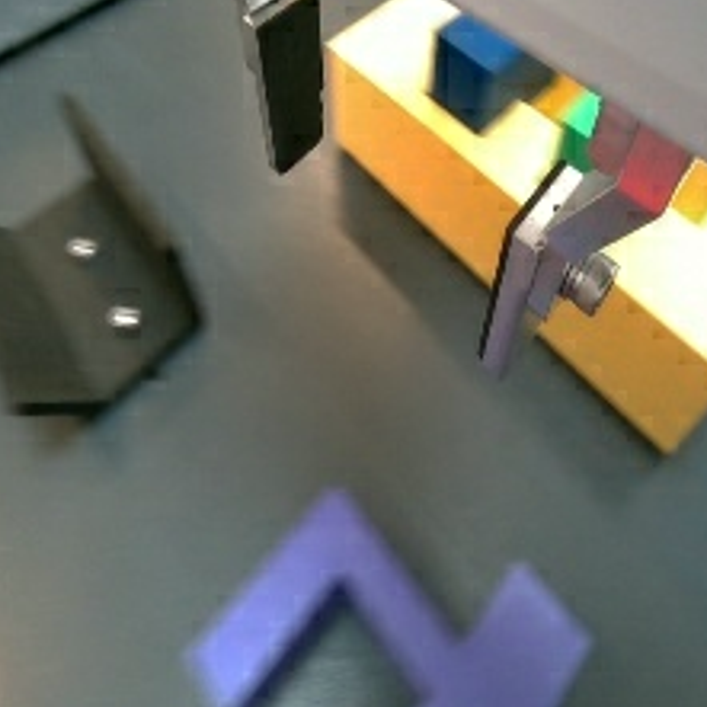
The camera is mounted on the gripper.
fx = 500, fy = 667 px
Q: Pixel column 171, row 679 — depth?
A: around 19.6 centimeters
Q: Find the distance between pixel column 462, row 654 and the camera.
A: around 16.9 centimeters
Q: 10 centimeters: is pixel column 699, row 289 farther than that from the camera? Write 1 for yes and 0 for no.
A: 1
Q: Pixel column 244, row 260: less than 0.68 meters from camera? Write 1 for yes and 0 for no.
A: 1
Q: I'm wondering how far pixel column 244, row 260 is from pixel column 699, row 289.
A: around 22.2 centimeters
